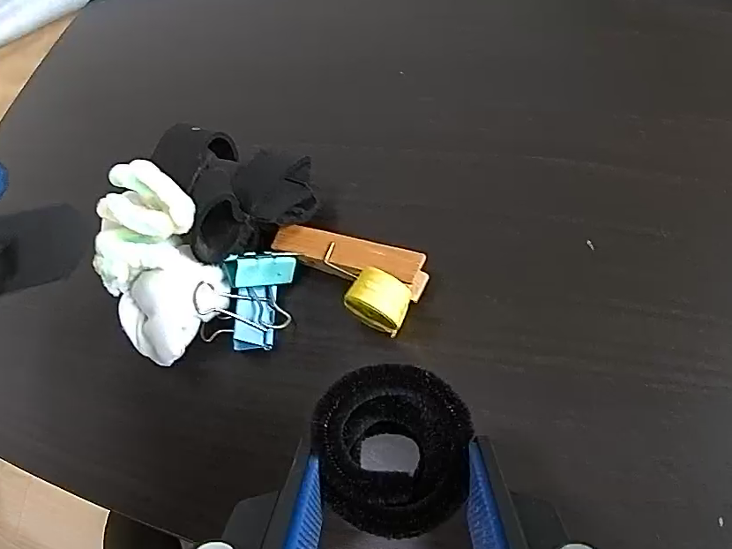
If this photo were cropped to just its left half, would most of the socks at (145, 263) survive the crop?
yes
If the socks at (145, 263) tows the black fuzzy strap roll at (397, 400) behind it, which way is the pair heading in the image, left or right?
left
Under the convention that brightness falls off with distance from the lens in a depth image, which object shows up more dimly, the black fuzzy strap roll at (397, 400) or the socks at (145, 263)?
the socks
Would a stick that only spans the distance from the camera to the black fuzzy strap roll at (397, 400) be long enough to touch the socks at (145, 263) from the camera?
no
